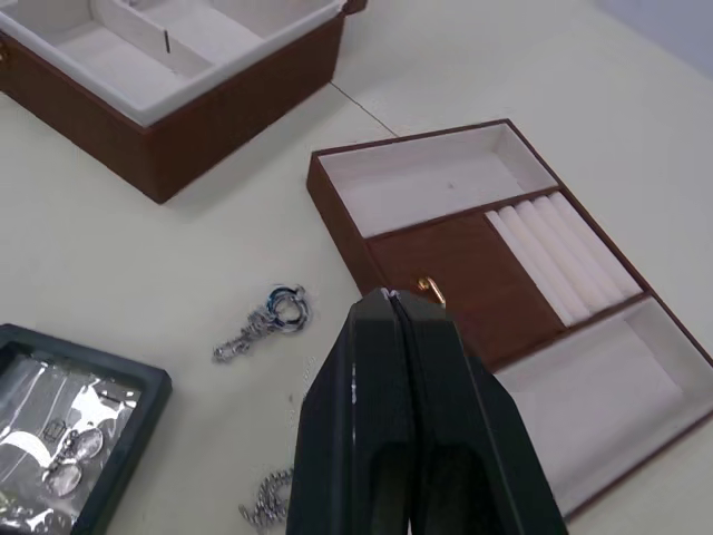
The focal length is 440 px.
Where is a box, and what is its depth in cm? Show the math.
Position in the image: (457, 216)
Endpoints: (381, 141), (649, 458)
Apparent span = √((649 - 381)² + (458 - 141)²) = 415 px
Physical span ≈ 21.3 cm
Depth = focal length × physical span / apparent span = 440 × 21.3 / 415 = 22.6 cm
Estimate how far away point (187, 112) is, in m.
0.21
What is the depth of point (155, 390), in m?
0.17
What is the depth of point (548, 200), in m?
0.27
